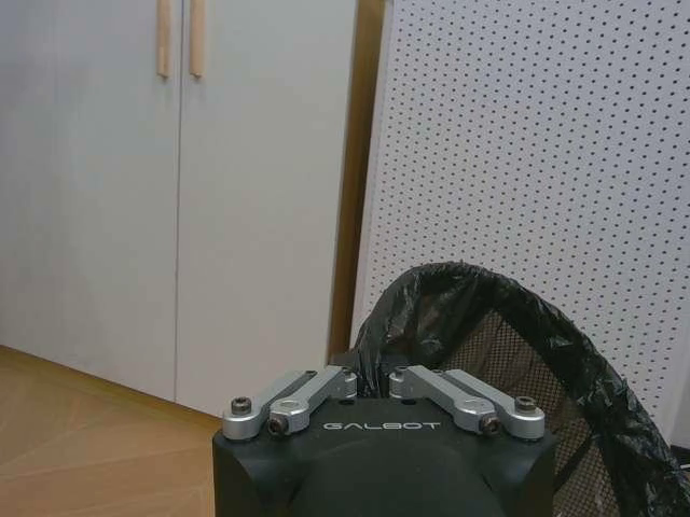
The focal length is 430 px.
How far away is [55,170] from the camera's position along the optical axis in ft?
3.309

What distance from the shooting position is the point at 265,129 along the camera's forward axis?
805 mm

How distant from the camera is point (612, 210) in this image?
605 mm

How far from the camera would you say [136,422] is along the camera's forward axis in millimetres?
1026

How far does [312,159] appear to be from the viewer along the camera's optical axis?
0.781 meters

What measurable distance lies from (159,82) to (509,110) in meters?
0.691

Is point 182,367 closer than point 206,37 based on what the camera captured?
No

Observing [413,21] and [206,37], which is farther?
[206,37]

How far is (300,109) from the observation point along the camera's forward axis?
773mm

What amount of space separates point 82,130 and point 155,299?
42.1cm

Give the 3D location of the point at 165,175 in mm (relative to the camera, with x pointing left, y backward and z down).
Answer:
(386, -905, -193)

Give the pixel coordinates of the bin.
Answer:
[507, 345]

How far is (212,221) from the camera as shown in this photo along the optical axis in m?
0.880

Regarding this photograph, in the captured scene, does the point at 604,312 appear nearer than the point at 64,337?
Yes

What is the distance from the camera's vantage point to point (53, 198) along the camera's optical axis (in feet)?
3.363

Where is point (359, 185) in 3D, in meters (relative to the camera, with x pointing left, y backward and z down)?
(-0.025, -0.796, -0.148)

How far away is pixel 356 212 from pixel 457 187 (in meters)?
0.202

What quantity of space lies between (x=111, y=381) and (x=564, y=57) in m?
1.208
